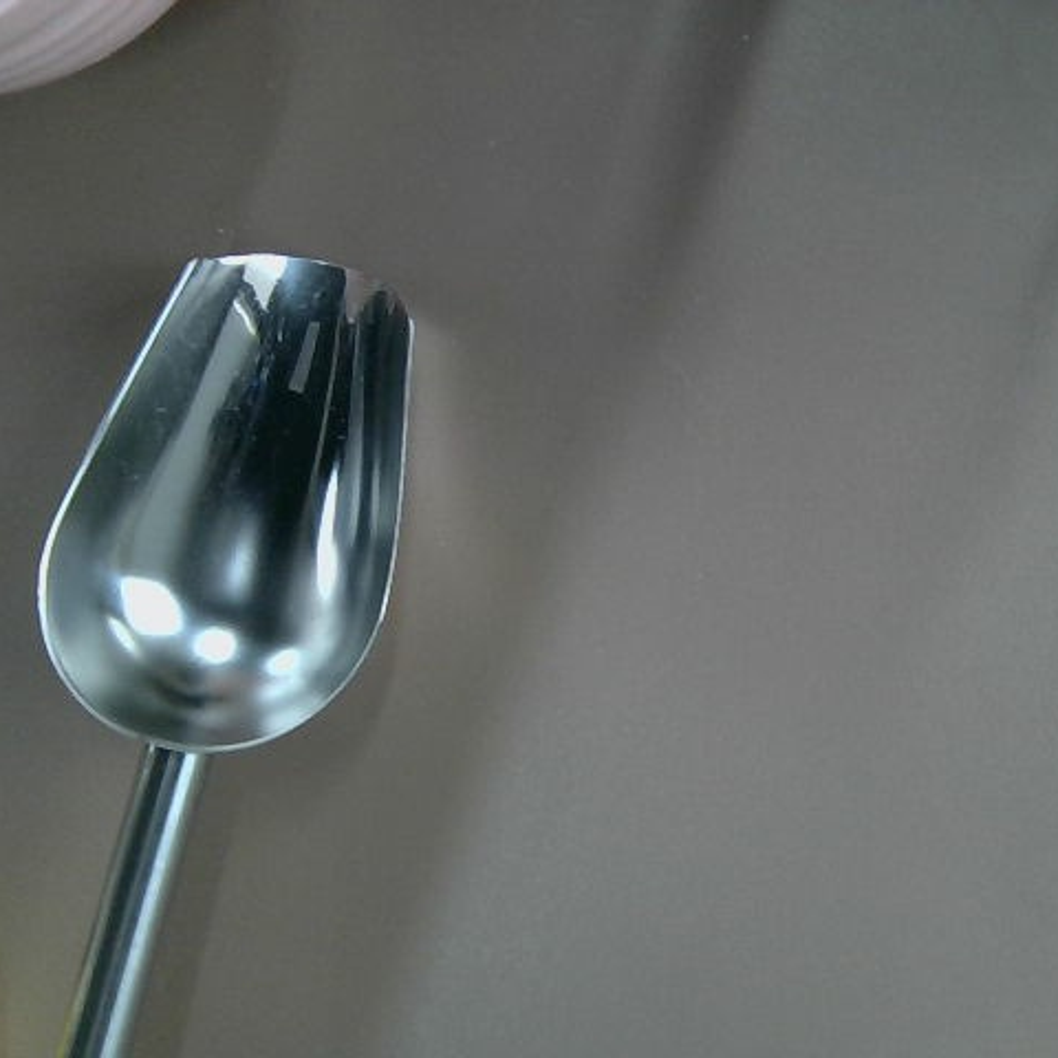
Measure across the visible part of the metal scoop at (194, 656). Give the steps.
Actual size ≈ 8.5 cm
Endpoints: (40, 579), (312, 715)
Size in the image = √((312 - 40)² + (715 - 579)²) = 304 px
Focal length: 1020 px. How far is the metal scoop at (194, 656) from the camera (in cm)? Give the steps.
Depth = focal length × actual size / size in the image = 1020 × 8.5 / 304 = 28.5 cm
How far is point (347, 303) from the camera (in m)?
0.31
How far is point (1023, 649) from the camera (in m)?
0.31
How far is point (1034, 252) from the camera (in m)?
0.30
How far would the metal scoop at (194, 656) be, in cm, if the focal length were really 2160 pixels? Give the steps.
Depth = focal length × actual size / size in the image = 2160 × 8.5 / 304 = 60.4 cm
